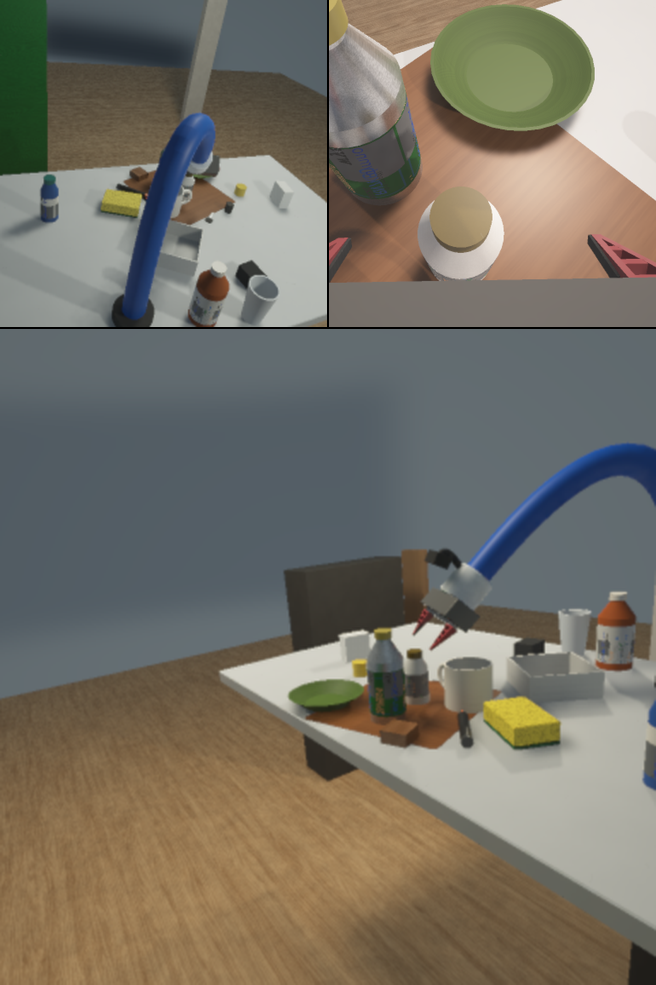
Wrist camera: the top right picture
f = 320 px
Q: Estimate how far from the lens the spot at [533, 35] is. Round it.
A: The z-distance from the camera to the spot at [533, 35] is 34 cm.
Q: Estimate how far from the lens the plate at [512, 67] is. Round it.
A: The z-distance from the camera to the plate at [512, 67] is 32 cm.
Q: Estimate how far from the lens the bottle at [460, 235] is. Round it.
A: The z-distance from the camera to the bottle at [460, 235] is 15 cm.
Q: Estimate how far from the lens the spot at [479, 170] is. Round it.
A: The z-distance from the camera to the spot at [479, 170] is 27 cm.
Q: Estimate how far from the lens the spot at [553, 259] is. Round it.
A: The z-distance from the camera to the spot at [553, 259] is 25 cm.
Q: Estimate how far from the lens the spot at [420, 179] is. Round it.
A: The z-distance from the camera to the spot at [420, 179] is 27 cm.
